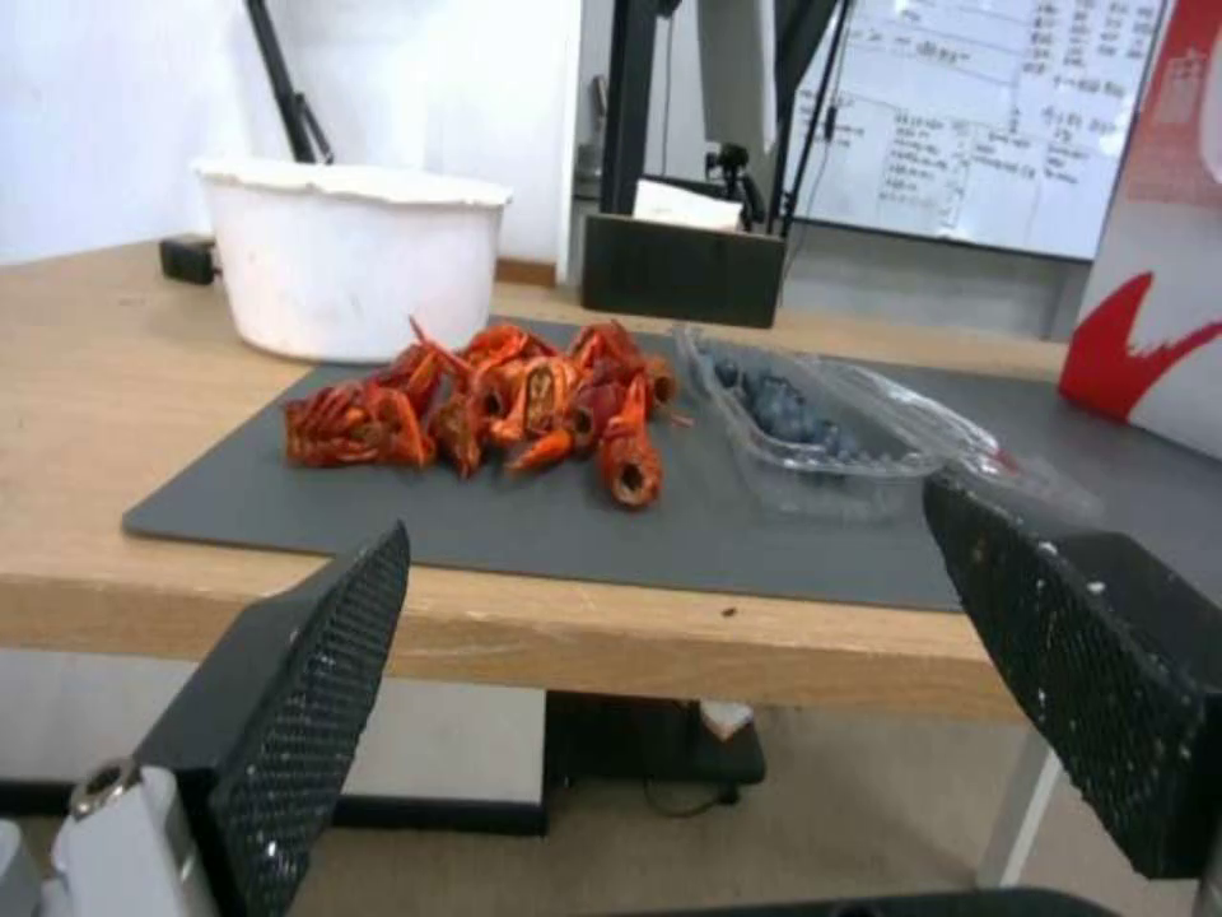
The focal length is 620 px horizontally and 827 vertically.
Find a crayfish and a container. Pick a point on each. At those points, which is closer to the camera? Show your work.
Crayfish: pixel (523, 396), depth ≈ 35.3 cm
Container: pixel (337, 252), depth ≈ 39.5 cm
Depths: 35.3 < 39.5
Answer: crayfish
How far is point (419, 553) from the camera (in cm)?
24.4
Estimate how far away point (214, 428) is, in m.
0.323
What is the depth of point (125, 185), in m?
0.801
